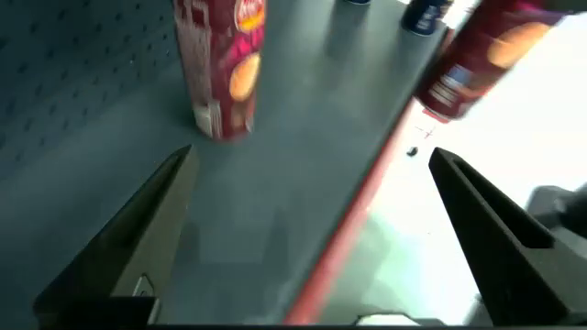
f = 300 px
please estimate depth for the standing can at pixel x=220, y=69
The distance between the lens and the standing can at pixel x=220, y=69 is 9.6 in.
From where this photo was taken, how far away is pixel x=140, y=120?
Pixel x=140, y=120 lies at roughly 13.6 in from the camera.
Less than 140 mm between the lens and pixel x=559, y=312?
yep
